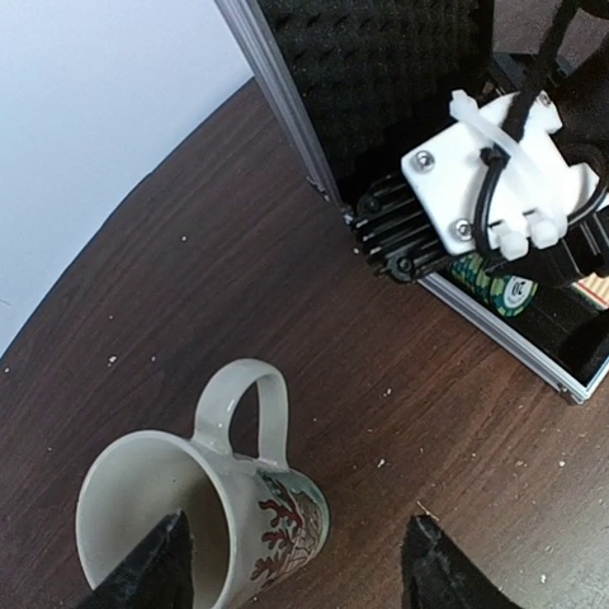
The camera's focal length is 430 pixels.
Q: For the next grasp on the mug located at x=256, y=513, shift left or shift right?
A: Left.
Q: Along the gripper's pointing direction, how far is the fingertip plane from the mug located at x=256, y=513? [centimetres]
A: Approximately 5.3 cm.
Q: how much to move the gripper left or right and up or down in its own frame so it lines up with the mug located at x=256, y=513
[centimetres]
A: Left 1.6 cm, down 5.6 cm.
